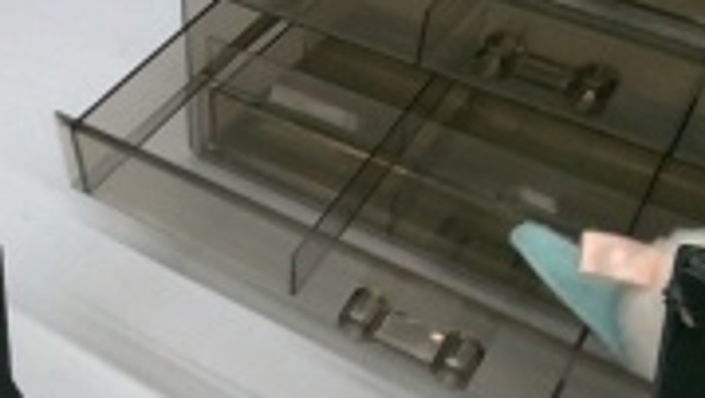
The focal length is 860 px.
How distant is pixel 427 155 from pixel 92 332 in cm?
11.7

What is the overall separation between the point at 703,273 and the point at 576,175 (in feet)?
0.52

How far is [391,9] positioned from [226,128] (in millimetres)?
88

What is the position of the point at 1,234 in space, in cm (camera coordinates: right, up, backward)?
(-12.0, -1.2, -28.2)

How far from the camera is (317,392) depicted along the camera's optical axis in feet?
0.82

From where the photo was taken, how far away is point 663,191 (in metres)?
0.24

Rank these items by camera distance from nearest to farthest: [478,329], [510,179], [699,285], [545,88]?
[699,285] → [478,329] → [545,88] → [510,179]

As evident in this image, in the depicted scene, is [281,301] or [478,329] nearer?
[478,329]

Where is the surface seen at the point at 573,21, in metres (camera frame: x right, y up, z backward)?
(0.053, 0.043, -0.218)

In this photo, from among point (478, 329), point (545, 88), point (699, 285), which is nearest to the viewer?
point (699, 285)

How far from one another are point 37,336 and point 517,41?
0.535 ft

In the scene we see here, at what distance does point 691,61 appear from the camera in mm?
210

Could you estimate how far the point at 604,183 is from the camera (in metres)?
0.24

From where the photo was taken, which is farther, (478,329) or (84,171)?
(84,171)

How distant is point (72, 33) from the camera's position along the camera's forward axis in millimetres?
375

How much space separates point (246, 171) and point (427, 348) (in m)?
0.13

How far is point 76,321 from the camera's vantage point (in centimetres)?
25.8

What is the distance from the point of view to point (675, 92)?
21.7 centimetres

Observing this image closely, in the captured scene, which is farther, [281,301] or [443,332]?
[281,301]

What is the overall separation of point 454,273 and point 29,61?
0.672ft

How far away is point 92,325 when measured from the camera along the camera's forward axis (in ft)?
0.85

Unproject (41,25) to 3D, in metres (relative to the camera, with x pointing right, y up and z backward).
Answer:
(-0.141, 0.078, -0.376)

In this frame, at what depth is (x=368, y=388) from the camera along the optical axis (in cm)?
25.2
